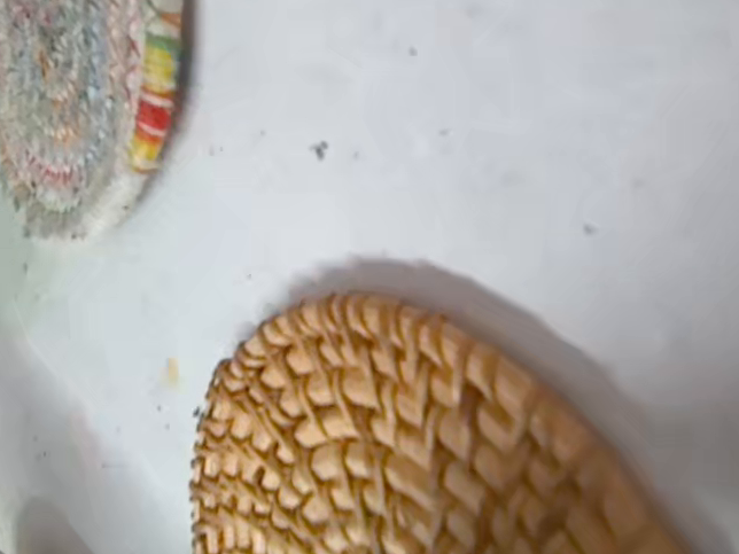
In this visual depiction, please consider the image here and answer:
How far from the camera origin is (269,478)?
131 mm

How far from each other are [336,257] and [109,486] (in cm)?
11.6

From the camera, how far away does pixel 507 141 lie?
0.09 m

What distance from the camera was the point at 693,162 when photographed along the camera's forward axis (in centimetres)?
7.4

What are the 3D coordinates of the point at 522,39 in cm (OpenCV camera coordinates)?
(1.7, -2.5, 8.5)

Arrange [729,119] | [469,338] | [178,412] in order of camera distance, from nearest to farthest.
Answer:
[729,119] < [469,338] < [178,412]

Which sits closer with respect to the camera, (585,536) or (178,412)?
(585,536)

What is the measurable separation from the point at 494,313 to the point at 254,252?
0.05 meters

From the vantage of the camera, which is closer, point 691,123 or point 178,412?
point 691,123

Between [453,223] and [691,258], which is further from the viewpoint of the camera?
[453,223]

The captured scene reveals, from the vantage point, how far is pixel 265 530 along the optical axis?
133 millimetres

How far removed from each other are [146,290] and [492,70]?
10.1 cm

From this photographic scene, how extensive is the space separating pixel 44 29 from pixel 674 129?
5.55 inches

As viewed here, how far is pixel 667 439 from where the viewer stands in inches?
3.26

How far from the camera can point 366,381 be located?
0.352ft

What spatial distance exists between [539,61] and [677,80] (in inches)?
0.60

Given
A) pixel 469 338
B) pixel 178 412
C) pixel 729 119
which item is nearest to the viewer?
pixel 729 119

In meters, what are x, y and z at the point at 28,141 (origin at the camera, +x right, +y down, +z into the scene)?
(-0.082, -0.030, 0.180)

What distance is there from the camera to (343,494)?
117mm

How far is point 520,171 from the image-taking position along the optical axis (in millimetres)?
88

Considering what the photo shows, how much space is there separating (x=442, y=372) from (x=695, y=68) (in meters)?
0.04

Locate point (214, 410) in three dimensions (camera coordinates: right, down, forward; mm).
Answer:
(-28, 22, 139)

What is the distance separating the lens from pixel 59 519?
0.23 m
